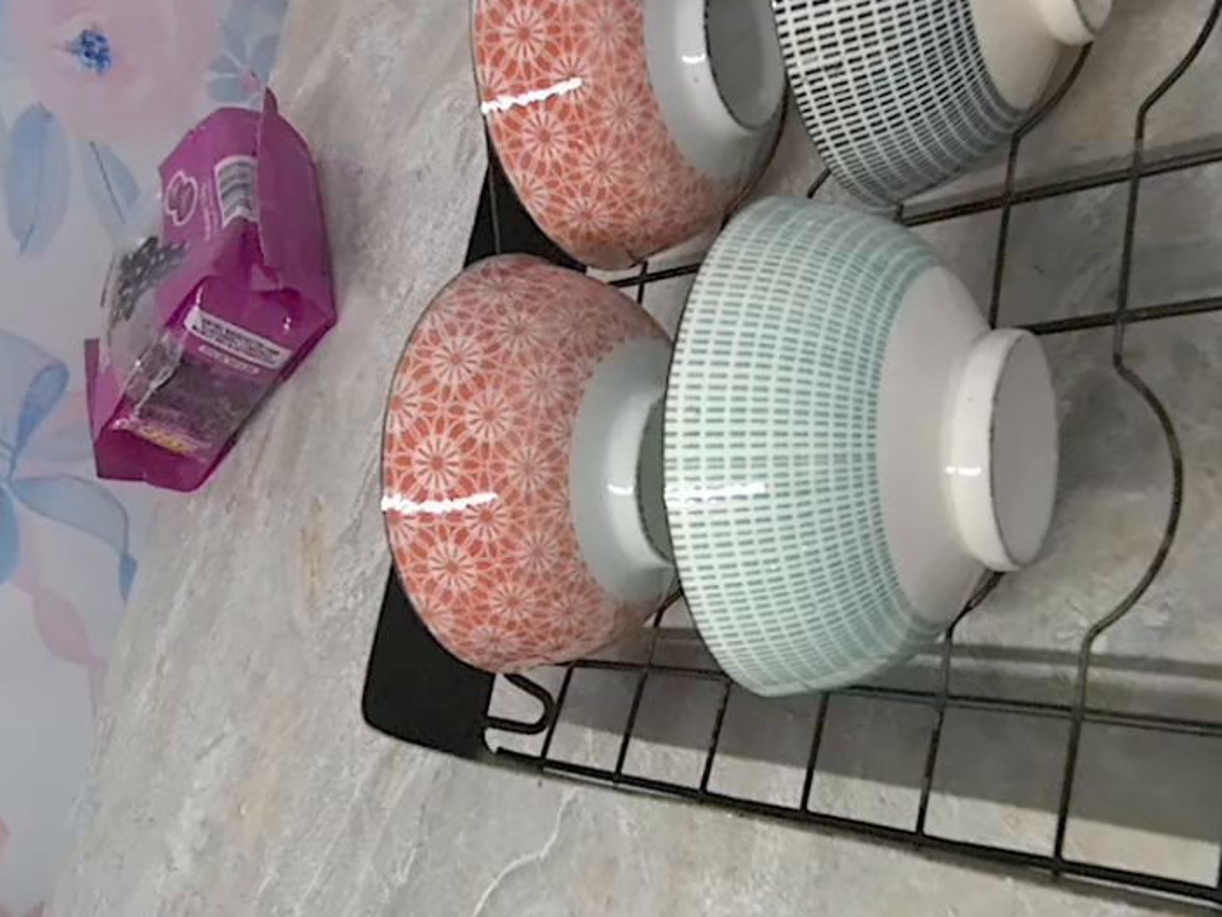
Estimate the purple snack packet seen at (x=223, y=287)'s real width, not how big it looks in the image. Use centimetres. about 11.4 cm
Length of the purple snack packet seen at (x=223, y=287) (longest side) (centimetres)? about 19.7 cm
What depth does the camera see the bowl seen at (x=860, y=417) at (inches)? about 9.5 in
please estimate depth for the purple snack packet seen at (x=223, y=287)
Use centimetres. about 57.6 cm
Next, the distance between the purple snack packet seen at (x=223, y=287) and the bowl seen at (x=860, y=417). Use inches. about 17.4 in
